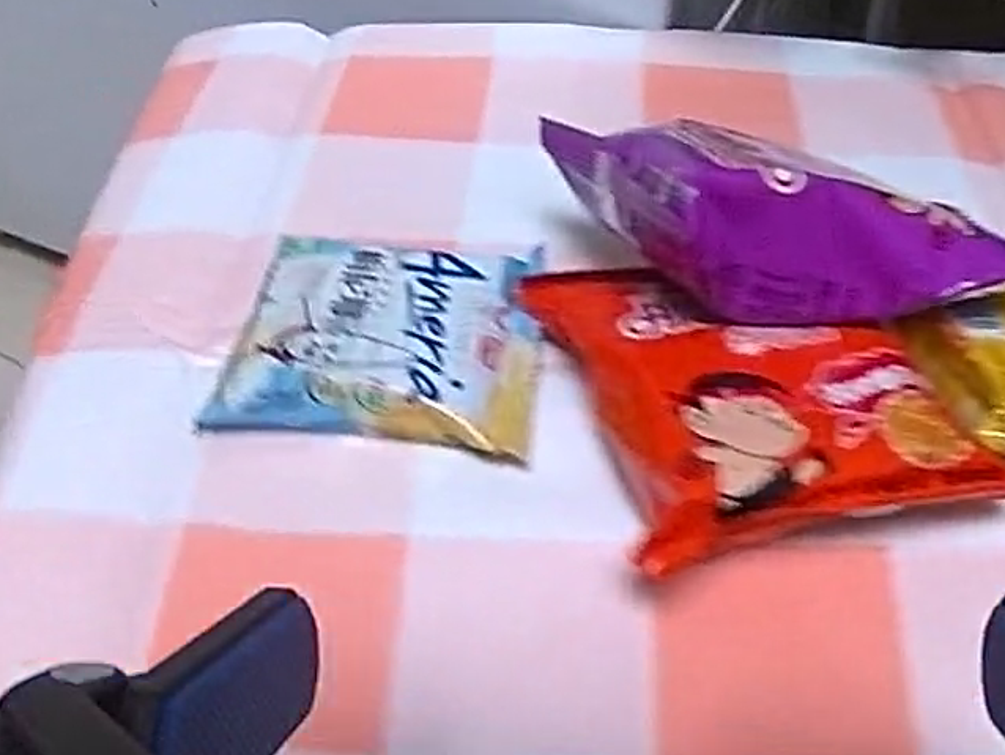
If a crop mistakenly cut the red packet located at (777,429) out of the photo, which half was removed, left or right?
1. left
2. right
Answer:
2
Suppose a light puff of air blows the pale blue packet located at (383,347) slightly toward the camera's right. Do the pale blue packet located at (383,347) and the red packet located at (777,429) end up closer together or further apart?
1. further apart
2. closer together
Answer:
2
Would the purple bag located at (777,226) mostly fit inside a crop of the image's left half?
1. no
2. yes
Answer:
1
